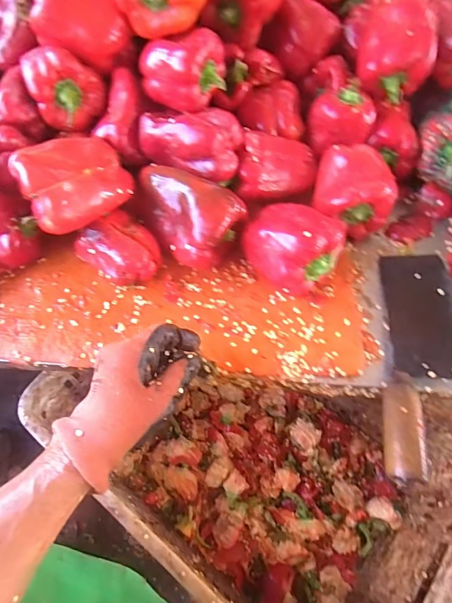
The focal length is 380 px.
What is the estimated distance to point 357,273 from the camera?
1.461ft

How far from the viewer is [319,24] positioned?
477 millimetres

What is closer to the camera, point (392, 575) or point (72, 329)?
point (72, 329)

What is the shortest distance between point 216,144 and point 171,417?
441 mm

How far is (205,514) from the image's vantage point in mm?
586

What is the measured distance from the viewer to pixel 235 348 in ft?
1.26

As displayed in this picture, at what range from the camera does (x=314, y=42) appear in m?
0.48

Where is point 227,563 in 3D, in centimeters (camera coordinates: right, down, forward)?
(0.1, 37.5, 54.4)

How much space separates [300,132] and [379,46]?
0.399ft

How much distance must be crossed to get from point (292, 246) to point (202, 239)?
8.8 cm

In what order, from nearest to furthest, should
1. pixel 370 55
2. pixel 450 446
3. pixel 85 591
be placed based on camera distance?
pixel 85 591, pixel 370 55, pixel 450 446

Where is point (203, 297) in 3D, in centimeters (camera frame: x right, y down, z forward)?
(-2.5, -0.4, 41.3)

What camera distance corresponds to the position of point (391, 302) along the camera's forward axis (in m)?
0.42

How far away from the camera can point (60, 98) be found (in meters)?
0.41

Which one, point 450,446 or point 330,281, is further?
point 450,446

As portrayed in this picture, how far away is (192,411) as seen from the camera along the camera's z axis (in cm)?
65.9

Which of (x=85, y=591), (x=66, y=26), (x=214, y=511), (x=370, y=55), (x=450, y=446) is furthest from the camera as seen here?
(x=214, y=511)

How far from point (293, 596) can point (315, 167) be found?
0.59 m

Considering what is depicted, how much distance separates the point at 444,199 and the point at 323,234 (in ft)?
0.67

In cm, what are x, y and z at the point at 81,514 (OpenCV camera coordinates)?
(-23.2, 34.1, 58.9)

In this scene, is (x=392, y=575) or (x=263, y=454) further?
(x=263, y=454)

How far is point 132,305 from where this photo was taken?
1.315ft

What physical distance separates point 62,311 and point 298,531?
473 millimetres
